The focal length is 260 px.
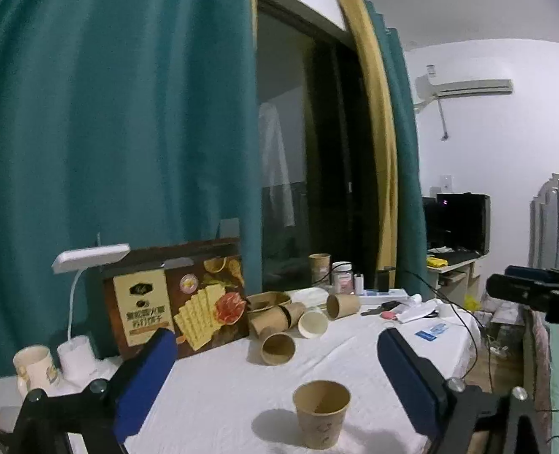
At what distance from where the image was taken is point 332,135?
4.671ft

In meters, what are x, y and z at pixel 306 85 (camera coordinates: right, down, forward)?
(0.176, -0.946, 1.530)

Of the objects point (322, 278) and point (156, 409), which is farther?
point (322, 278)

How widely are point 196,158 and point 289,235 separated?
3.507 feet

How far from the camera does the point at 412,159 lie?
47.32 inches

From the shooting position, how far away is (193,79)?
0.627 metres

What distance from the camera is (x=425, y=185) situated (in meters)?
2.068

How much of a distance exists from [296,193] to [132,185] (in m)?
1.189

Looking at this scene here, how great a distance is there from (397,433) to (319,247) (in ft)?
4.218

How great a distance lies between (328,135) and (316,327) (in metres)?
1.165

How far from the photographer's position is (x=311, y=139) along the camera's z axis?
1.530 m

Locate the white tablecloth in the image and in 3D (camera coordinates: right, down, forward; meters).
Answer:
(216, 425), at (-0.098, 0.303, 0.304)

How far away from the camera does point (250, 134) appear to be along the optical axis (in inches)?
26.85

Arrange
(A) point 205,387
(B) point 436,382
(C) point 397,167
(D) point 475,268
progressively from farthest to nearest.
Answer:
1. (D) point 475,268
2. (C) point 397,167
3. (A) point 205,387
4. (B) point 436,382

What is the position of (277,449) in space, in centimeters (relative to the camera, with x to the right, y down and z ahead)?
(-0.2, 30.0, 25.7)

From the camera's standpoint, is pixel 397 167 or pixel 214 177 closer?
pixel 214 177

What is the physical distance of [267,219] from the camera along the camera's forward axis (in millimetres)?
1675

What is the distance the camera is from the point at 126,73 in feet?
1.595
